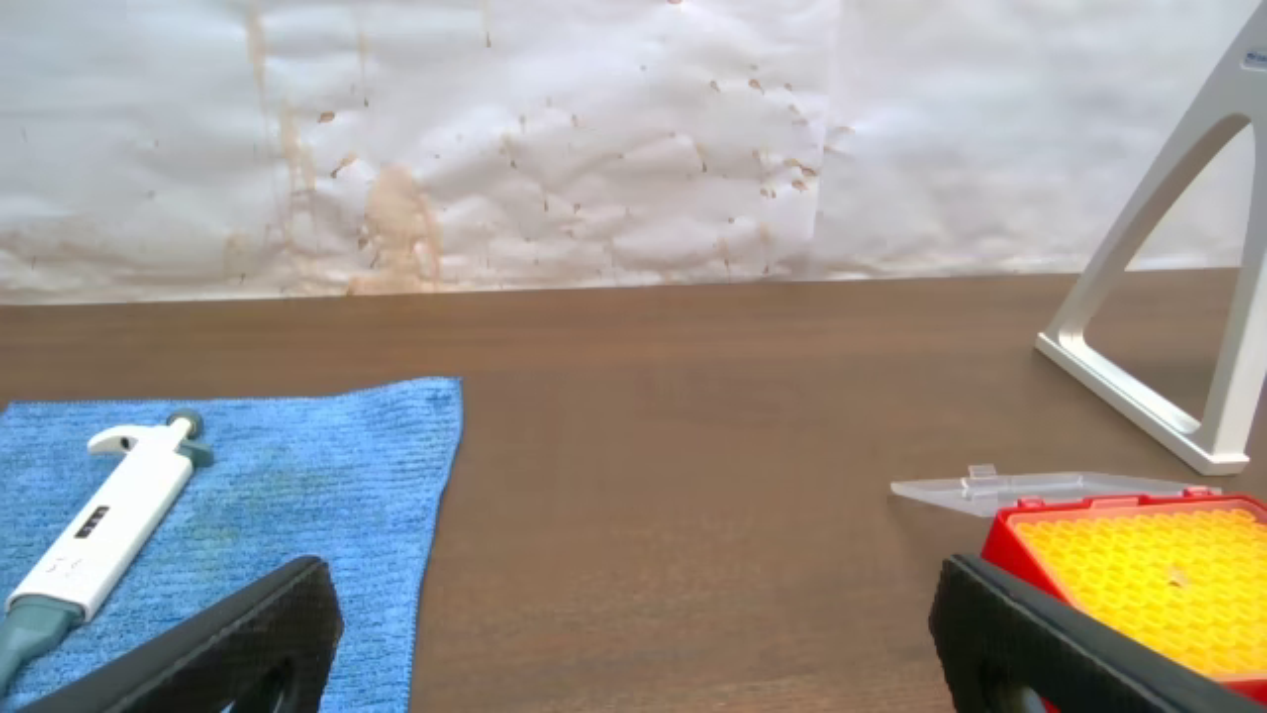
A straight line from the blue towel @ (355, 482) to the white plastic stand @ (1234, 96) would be 22in long.
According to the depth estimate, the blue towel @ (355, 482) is 14in from the camera.
